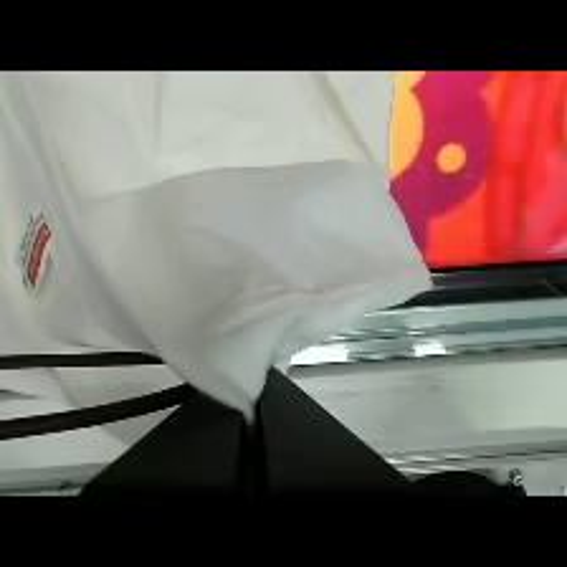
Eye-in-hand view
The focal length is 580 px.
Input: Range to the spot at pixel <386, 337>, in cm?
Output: The depth is 41.0 cm.
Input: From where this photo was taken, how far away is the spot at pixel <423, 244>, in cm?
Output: Its depth is about 37.8 cm.
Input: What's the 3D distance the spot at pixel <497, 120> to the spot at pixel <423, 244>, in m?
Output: roughly 0.084 m
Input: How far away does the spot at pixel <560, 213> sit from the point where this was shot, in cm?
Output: I'd estimate 37.3 cm.
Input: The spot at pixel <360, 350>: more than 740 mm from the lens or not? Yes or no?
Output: No.
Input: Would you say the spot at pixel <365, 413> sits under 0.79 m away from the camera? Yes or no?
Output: Yes.
